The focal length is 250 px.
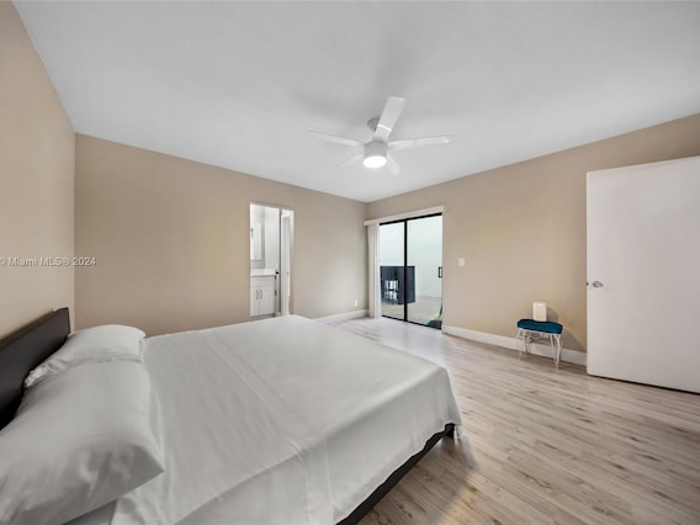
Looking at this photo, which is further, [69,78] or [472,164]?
[472,164]

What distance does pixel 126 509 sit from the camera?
635mm

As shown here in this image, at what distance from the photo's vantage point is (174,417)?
3.36ft

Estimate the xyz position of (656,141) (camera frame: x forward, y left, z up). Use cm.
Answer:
(275, -303, 121)

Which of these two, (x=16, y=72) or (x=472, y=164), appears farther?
(x=472, y=164)

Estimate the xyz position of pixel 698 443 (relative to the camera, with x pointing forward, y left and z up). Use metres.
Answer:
(1.80, -2.22, -1.16)

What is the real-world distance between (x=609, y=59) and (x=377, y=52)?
156cm

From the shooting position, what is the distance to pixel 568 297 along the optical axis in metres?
3.19

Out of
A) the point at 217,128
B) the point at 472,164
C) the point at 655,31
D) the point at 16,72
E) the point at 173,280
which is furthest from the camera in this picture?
the point at 472,164

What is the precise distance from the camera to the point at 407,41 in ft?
5.15

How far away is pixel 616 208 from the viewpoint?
2.69m

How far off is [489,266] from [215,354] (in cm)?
369

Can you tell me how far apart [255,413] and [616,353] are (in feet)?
11.3

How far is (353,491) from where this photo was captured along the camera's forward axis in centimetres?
99

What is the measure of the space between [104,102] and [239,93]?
121 cm

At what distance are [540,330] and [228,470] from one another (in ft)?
10.9

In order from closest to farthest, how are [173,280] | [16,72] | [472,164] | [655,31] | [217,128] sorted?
[16,72] < [655,31] < [217,128] < [173,280] < [472,164]

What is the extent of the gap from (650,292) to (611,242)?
21.4 inches

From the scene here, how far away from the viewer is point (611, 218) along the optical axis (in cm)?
271

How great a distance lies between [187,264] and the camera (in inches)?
121

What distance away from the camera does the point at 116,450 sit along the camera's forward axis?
66 cm

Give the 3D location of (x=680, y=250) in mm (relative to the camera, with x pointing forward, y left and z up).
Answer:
(2471, -2921, 105)

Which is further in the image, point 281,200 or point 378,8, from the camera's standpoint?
point 281,200
